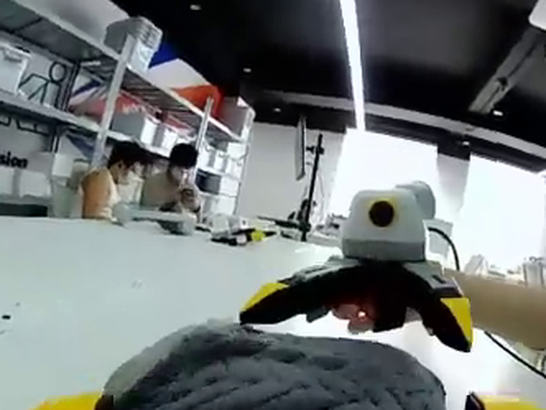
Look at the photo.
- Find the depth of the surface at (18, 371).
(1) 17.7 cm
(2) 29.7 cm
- 1
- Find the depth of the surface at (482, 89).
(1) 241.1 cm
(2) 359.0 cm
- 2
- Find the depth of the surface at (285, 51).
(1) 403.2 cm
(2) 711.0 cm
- 1
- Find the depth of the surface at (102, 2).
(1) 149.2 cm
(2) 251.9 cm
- 2
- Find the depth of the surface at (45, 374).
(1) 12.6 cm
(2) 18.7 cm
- 2
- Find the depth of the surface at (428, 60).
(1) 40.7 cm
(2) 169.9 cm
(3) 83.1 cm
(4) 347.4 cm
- 4
